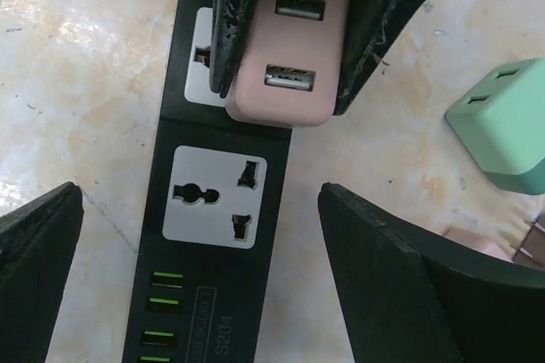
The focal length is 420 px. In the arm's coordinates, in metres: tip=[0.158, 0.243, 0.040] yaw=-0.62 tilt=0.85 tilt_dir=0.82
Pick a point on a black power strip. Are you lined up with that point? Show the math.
Black power strip: at (200, 281)
Where the gripper would land, going straight down: (202, 191)
Gap right in the image ≈ 0.000 m
Gap up in the image ≈ -0.033 m
Image right, in the arm's axes = (cos(yaw), sin(yaw)) = (cos(-0.62), sin(-0.62)) = (0.814, -0.581)
Image up, in the arm's axes = (-sin(yaw), cos(yaw)) = (0.581, 0.814)
Move = gap right * image right + gap up * image up = 0.000 * (0.814, -0.581) + (-0.033) * (0.581, 0.814) = (-0.019, -0.027) m
Target = tip + move = (0.158, 0.243) + (-0.019, -0.027) = (0.139, 0.216) m
Length of the move = sqrt((-0.019)^2 + (-0.027)^2) = 0.033 m
Lined up (within 0.02 m)? 0.033 >= 0.02, so no
